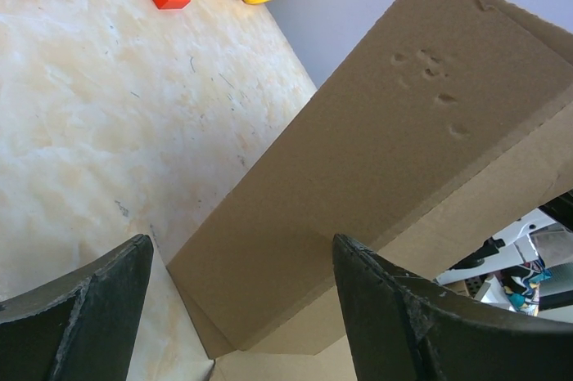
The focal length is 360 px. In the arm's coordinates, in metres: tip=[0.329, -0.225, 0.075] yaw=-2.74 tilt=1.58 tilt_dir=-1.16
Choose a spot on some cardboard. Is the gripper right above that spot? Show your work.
Cardboard: pixel (378, 147)
Where the gripper would land: (148, 290)
Error right in the image ≈ 0.012 m
Error up in the image ≈ 0.020 m
Image right, in the arm's axes = (cos(yaw), sin(yaw)) = (cos(-2.74), sin(-2.74)) = (-0.920, -0.391)
Image up, in the arm's axes = (-sin(yaw), cos(yaw)) = (0.391, -0.920)
Move = error right × image right + error up × image up = 0.012 × (-0.920, -0.391) + 0.020 × (0.391, -0.920) = (-0.003, -0.023) m
New position = tip + move = (0.329, -0.225) + (-0.003, -0.023) = (0.326, -0.248) m
Length of the move = √((-0.003)² + (-0.023)²) = 0.023 m
Lined up (within 0.02 m)? 0.023 ≥ 0.02, so no
